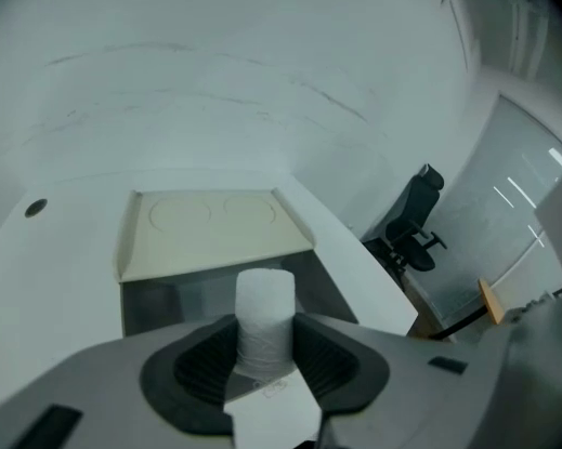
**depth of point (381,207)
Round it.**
About 55 inches

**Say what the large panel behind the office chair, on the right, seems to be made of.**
Glass, apparently frosted

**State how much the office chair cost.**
The photo doesn't show the chair's price, so I can't tell.

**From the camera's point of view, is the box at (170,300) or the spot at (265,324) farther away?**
The box

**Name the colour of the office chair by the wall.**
Black

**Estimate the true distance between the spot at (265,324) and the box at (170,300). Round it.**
About 5 inches

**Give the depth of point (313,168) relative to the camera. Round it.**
About 26 inches

